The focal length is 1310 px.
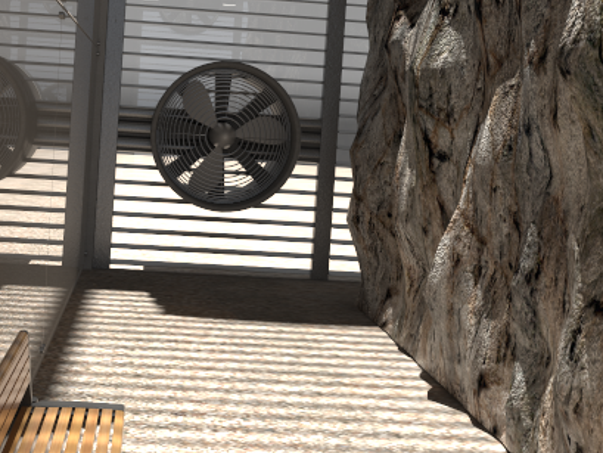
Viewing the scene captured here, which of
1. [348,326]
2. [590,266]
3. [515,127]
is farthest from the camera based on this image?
[348,326]

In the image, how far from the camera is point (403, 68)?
11421 millimetres

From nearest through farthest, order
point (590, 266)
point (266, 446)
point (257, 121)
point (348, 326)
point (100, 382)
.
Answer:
point (590, 266) → point (266, 446) → point (100, 382) → point (348, 326) → point (257, 121)

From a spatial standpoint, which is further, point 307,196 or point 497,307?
point 307,196

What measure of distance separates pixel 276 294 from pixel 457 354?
5.17 meters

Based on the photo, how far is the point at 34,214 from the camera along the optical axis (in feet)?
25.2

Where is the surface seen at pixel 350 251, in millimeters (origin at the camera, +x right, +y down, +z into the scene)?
(577, 293, 15604)

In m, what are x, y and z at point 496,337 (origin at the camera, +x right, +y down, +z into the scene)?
(1.21, 0.68, 8.18)

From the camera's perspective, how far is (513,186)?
8.06 meters

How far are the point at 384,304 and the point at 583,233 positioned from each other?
18.9 feet

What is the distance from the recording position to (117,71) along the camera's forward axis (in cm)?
1497

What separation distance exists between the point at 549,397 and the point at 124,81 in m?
9.02

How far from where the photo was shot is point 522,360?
305 inches

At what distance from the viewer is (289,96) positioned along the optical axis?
45.5ft

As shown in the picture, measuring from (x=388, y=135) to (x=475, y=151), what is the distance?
140 inches

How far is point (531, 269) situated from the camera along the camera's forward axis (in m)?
7.56

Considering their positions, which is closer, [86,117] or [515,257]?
[515,257]

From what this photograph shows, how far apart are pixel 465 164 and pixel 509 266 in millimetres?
1255

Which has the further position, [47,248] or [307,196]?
[307,196]

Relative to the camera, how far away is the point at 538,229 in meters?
7.52

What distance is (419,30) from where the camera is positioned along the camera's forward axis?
1069cm

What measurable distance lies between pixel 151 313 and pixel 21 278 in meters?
5.01

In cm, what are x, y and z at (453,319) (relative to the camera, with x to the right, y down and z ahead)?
(103, 63, 894)
